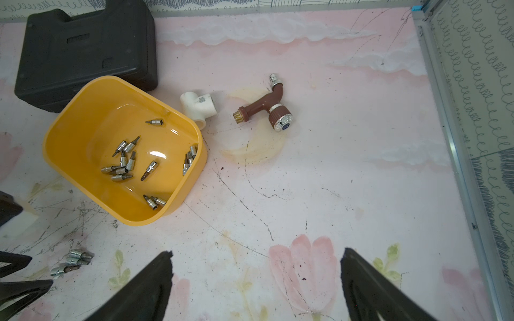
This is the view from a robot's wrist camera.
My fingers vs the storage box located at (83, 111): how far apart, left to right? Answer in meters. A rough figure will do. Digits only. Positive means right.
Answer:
-0.30
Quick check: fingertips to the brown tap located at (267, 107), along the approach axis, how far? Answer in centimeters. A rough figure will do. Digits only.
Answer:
27
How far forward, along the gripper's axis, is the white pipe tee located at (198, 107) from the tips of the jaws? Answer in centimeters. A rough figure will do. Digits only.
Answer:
26
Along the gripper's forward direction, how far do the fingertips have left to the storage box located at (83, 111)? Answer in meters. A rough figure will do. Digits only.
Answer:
0.25
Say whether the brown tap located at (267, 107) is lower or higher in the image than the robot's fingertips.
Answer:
higher
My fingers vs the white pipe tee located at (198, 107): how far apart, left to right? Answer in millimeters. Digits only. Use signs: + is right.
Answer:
-101
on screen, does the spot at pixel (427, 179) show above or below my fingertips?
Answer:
above
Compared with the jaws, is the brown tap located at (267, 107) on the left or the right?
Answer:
right
